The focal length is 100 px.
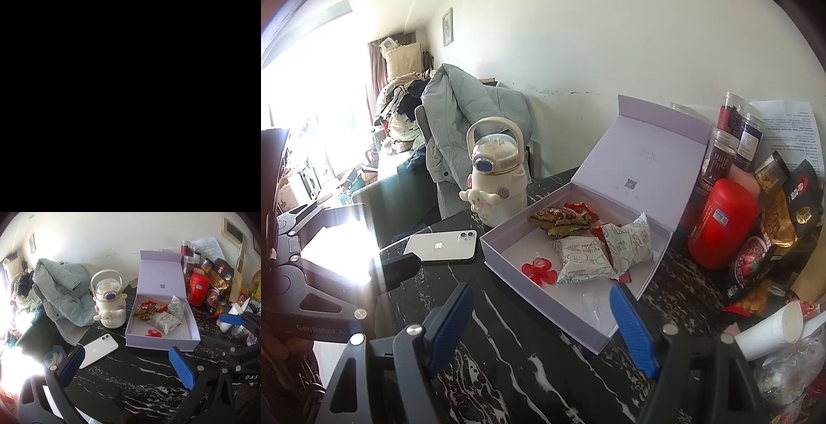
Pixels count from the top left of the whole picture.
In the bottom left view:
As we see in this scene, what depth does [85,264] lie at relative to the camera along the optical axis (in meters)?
0.80

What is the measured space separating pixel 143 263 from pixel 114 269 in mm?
342

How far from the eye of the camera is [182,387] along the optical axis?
0.19 meters

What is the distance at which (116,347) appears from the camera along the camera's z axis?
11.69 inches

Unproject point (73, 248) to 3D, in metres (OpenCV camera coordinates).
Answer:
(-0.527, -0.666, 0.714)

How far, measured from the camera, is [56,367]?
0.06 metres

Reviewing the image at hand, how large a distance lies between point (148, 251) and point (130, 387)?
22.57 inches

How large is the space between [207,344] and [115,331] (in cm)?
29.7

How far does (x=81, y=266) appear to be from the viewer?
0.79m

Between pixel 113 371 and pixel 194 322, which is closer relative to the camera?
pixel 113 371

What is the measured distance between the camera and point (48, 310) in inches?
23.19

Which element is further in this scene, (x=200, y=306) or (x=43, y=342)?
(x=43, y=342)

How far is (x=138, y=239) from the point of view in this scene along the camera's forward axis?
0.52 m

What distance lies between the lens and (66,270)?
660 mm

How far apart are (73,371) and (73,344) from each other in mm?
732

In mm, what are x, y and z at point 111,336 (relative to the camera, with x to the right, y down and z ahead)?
(-55, 68, 330)
